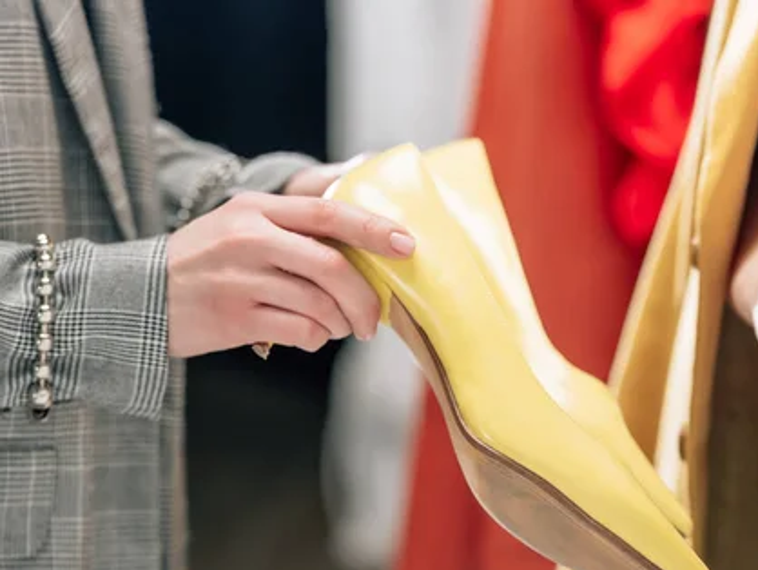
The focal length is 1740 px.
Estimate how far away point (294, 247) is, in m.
0.76
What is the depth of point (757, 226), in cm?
93.1
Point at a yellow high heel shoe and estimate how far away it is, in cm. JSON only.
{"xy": [512, 403], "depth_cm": 76.9}
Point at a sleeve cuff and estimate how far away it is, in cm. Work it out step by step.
Position in the image: (113, 325)
Opposite edges: (111, 244), (115, 409)
Span in pixels = √((115 − 111)² + (409 − 244)²) = 165 px
Physical span ≈ 7.4 cm
Distance from the camera = focal length × physical span ÷ span in pixels = 1740 × 7.4 ÷ 165 = 78.0 cm
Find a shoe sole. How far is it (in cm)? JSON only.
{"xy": [543, 500], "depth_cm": 74.8}
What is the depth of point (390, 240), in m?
0.77
